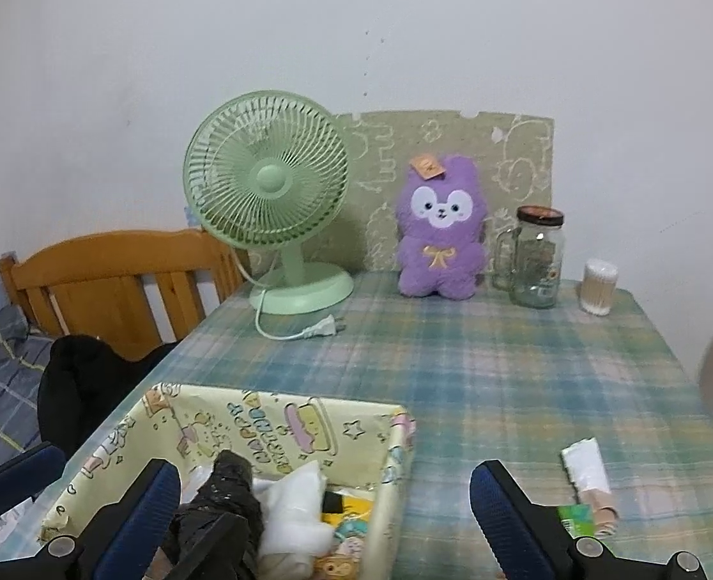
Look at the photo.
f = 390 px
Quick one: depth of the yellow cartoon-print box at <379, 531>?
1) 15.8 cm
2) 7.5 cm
1)

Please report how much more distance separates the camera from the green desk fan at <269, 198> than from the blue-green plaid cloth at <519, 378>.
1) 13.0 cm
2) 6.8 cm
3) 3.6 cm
2)

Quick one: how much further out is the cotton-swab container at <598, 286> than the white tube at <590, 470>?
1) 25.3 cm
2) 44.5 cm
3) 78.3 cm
1)

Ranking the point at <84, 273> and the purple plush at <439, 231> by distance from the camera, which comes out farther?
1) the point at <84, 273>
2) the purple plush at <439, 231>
1)

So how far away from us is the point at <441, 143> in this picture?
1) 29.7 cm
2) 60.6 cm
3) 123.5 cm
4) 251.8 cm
2)

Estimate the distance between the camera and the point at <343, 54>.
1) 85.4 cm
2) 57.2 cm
2)

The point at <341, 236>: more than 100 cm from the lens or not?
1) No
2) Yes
1)

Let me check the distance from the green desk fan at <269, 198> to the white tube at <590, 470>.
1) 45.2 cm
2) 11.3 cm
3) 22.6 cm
1)

